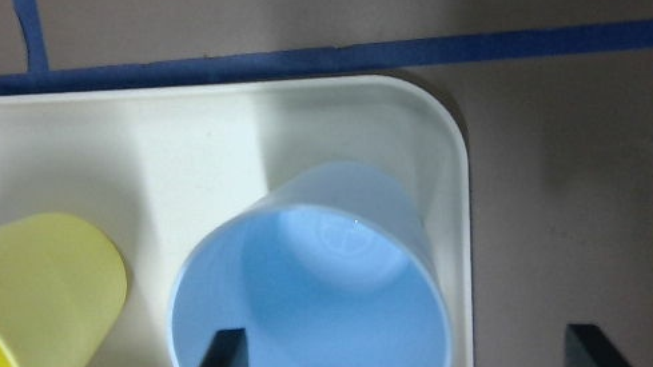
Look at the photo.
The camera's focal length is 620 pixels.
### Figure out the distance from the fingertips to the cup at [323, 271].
About 9.0cm from the cup at [323, 271].

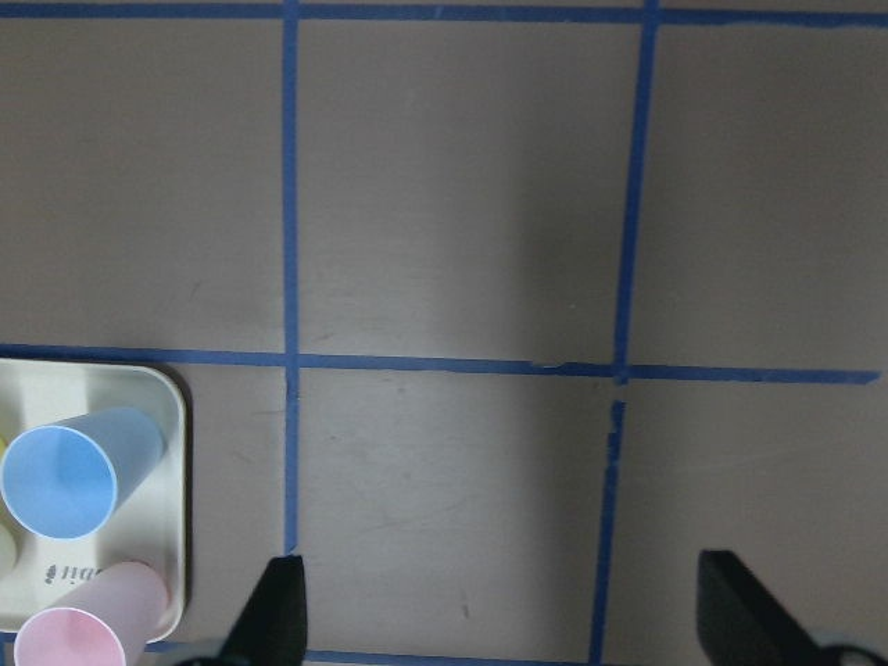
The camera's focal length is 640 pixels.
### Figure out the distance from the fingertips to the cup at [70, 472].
About 41.6cm from the cup at [70, 472].

